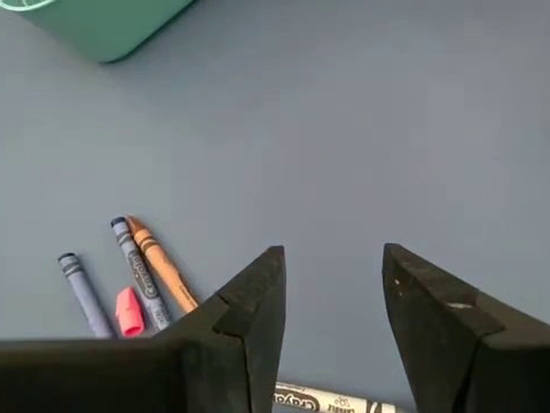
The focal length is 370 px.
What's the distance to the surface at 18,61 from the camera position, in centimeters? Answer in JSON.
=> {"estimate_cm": 27}
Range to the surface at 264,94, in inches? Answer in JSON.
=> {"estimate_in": 8}
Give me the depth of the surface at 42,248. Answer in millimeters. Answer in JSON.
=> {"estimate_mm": 221}
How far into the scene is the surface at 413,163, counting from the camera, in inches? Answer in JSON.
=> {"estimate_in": 7}
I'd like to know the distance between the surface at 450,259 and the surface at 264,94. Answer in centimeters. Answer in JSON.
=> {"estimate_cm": 13}
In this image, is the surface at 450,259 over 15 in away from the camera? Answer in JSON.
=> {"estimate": false}
